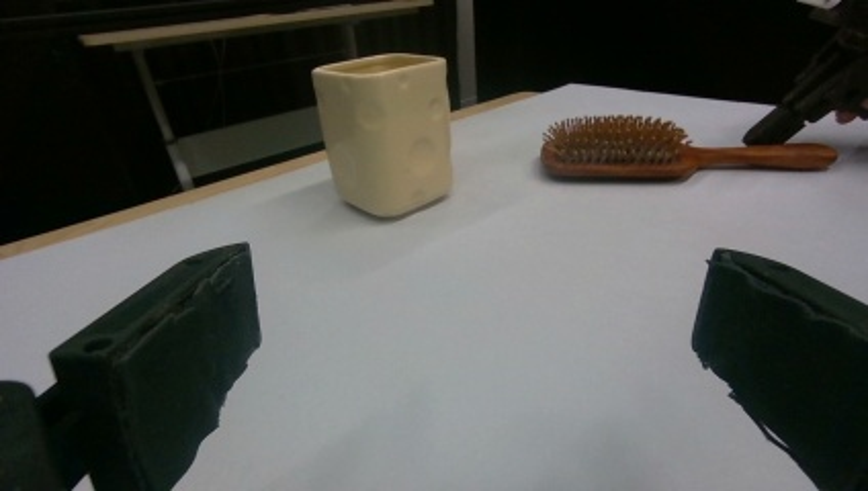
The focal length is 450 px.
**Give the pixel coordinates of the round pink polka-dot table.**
I don't see any round pink polka-dot table in this image.

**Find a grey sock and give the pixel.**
I can't find the grey sock in this picture.

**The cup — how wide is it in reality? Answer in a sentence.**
The cup is approximately 3.8 inches in width.

